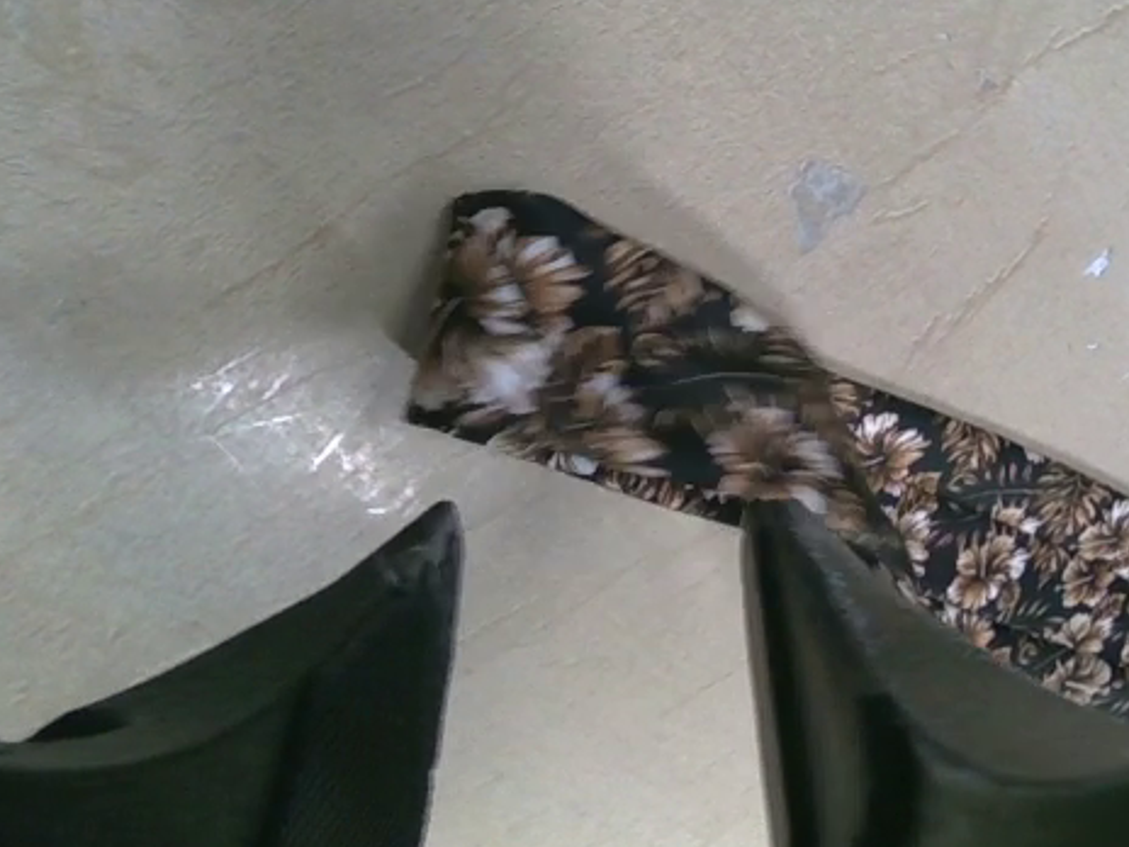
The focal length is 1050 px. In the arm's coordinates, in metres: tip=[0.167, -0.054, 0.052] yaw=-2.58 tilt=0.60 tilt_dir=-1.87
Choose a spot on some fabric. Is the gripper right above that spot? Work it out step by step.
Fabric: at (599, 366)
Where the gripper would land: (543, 423)
Offset right in the picture ~ 0.011 m
Offset up in the picture ~ 0.007 m
Picture right, in the arm's axes = (cos(yaw), sin(yaw)) = (cos(-2.58), sin(-2.58)) = (-0.846, -0.533)
Picture up, in the arm's axes = (-sin(yaw), cos(yaw)) = (0.533, -0.846)
Move = offset right * picture right + offset up * picture up = 0.011 * (-0.846, -0.533) + 0.007 * (0.533, -0.846) = (-0.006, -0.012) m
Goal = tip + move = (0.167, -0.054) + (-0.006, -0.012) = (0.161, -0.066) m
Distance to move = sqrt((-0.006)**2 + (-0.012)**2) = 0.013 m
Lined up (within 0.02 m)? 0.013 < 0.02, so yes
